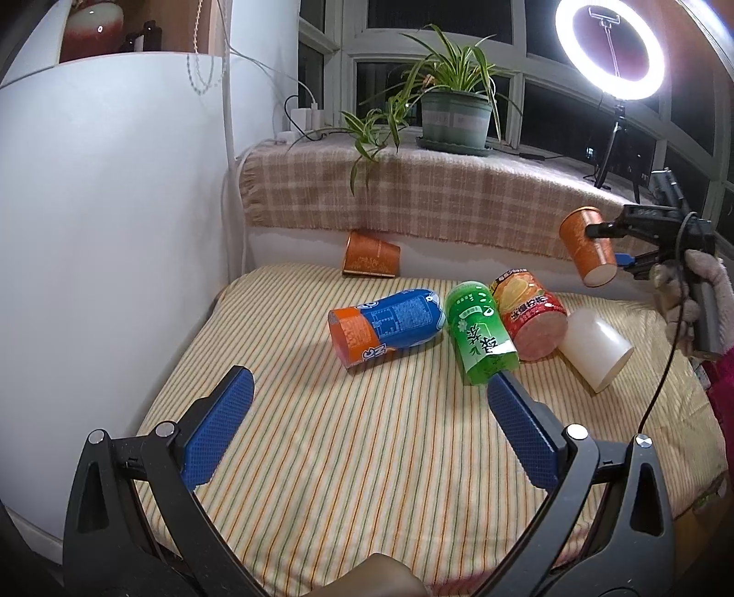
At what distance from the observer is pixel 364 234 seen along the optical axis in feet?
1.44

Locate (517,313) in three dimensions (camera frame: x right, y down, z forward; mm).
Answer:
(166, 26, 283)

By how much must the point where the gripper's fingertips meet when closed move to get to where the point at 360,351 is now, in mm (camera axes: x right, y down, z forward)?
(-8, 25, 144)

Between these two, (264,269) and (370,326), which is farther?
(264,269)

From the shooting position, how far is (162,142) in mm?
256

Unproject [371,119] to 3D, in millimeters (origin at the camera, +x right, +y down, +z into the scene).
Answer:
(5, -232, 334)

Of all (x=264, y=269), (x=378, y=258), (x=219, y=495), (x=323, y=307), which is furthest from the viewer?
(x=264, y=269)

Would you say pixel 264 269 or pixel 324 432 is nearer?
pixel 324 432

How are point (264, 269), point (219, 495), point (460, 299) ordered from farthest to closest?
point (264, 269)
point (460, 299)
point (219, 495)

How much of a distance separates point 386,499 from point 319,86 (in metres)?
1.17

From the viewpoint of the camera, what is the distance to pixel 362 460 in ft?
0.70

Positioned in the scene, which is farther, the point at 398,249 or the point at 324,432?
the point at 398,249

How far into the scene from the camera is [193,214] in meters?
0.36

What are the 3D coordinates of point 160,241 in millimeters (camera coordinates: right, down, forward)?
(-276, -65, 297)

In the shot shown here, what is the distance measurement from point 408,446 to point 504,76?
1.23 metres

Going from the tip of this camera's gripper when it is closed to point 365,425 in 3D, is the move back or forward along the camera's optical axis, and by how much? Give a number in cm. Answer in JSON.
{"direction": "forward", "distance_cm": 11.4}

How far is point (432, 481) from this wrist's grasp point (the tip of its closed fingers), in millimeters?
153

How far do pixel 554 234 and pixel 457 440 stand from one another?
0.36 meters

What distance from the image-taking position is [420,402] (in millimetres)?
267

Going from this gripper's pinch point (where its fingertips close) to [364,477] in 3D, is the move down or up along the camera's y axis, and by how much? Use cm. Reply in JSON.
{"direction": "down", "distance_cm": 12.3}

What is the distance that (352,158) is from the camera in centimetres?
38.7

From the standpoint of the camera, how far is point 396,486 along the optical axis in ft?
0.64

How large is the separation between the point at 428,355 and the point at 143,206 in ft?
1.30

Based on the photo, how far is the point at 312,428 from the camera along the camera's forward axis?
9.41 inches

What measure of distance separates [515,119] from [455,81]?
734mm

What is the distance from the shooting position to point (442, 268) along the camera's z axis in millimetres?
462

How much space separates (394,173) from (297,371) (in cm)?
30.1
